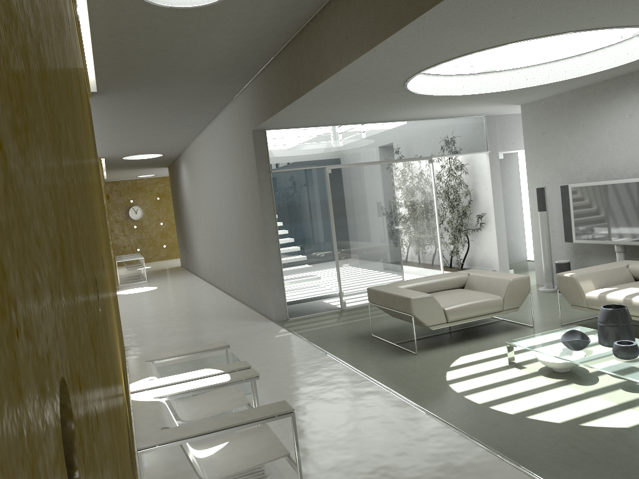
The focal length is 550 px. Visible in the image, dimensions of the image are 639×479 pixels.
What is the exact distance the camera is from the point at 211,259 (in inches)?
489

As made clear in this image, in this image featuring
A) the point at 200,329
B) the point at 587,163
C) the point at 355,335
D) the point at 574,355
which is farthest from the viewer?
the point at 200,329

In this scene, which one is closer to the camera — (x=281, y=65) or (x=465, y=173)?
(x=281, y=65)

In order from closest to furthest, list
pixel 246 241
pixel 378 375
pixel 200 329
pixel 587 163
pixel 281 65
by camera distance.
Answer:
pixel 378 375, pixel 281 65, pixel 587 163, pixel 200 329, pixel 246 241

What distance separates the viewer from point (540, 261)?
325 inches

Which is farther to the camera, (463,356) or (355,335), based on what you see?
(355,335)

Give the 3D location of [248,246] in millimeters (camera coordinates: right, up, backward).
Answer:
(-1123, -114, -8772)

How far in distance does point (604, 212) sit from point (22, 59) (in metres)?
7.34

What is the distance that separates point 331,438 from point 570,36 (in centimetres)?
453

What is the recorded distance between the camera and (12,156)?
1.21ft

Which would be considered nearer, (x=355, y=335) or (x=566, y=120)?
(x=355, y=335)

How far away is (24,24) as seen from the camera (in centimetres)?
56

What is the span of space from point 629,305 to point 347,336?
9.70ft

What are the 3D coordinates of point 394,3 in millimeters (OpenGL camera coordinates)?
(505, 1598, -3744)

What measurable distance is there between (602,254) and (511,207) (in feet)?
7.96

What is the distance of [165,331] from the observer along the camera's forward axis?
317 inches

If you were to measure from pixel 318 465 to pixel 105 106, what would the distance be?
6.29m

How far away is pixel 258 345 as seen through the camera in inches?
259

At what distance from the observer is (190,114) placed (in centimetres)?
921

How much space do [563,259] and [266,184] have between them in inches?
170

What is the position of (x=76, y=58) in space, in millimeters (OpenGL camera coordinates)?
(-1188, 883, -2705)

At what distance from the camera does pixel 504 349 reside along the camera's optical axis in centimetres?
534

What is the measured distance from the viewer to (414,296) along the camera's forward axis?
5.50 meters
